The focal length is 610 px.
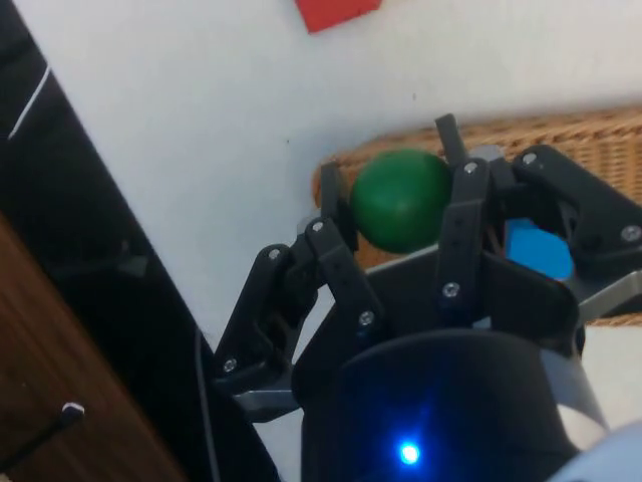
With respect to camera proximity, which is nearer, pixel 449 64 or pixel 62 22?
pixel 449 64

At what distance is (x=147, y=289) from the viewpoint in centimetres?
182.8

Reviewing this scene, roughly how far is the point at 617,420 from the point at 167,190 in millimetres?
528

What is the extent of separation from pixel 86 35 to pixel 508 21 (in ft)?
1.05

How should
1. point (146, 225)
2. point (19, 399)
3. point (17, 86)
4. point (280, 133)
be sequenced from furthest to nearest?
point (17, 86) > point (19, 399) > point (146, 225) > point (280, 133)

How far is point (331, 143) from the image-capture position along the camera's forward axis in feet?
1.67

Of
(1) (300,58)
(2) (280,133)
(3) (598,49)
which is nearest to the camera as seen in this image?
(3) (598,49)

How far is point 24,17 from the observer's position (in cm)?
48.9

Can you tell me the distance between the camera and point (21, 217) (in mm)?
1754

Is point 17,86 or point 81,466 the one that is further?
point 17,86

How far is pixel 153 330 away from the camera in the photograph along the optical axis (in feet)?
6.24

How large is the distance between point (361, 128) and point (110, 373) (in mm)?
571

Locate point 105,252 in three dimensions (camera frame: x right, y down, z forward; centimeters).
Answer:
(-62.8, 0.1, 177.4)

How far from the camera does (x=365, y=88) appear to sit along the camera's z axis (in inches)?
18.54

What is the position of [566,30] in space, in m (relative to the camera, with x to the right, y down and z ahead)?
(0.164, -0.150, 0.416)

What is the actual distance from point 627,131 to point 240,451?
41.13 inches

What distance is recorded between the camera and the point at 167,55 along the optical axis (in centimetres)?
48.6

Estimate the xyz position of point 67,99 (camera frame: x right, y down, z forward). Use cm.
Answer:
(-22.1, -13.2, 53.4)

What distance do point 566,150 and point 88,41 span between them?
38.2 centimetres

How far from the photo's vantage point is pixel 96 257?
1.79 m

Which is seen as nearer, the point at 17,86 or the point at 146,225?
the point at 146,225

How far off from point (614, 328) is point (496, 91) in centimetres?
27.1

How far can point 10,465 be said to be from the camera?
91.3 cm
